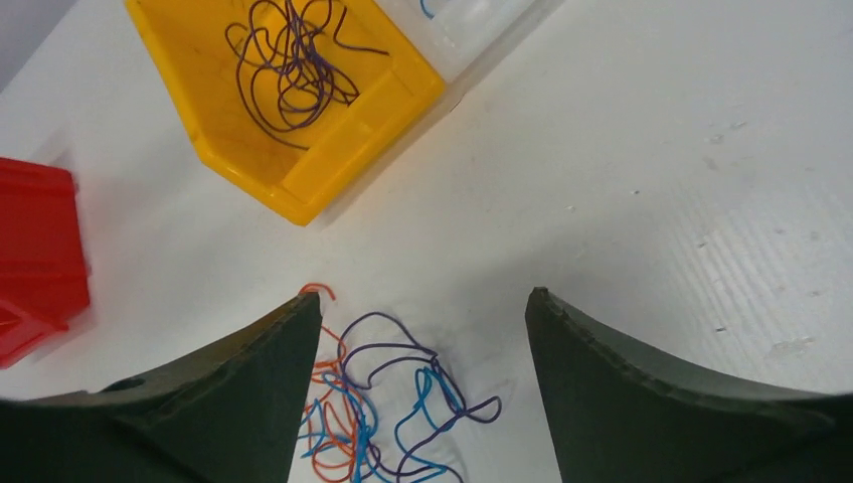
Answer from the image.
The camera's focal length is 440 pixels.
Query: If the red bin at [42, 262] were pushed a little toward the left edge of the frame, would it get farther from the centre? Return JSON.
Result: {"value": "yes"}
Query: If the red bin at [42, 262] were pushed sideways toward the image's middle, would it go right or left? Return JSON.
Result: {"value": "right"}
